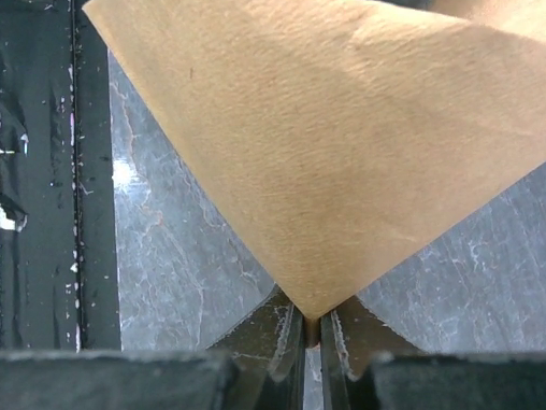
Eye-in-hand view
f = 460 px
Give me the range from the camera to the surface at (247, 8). Estimated at 7.0 cm.
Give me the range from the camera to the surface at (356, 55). Estimated at 7.0 cm.
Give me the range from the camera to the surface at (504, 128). Estimated at 8.0 cm.
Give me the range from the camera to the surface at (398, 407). Estimated at 3.2 cm.
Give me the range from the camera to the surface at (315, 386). Estimated at 46.4 cm.
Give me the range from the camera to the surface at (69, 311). Estimated at 41.9 cm.
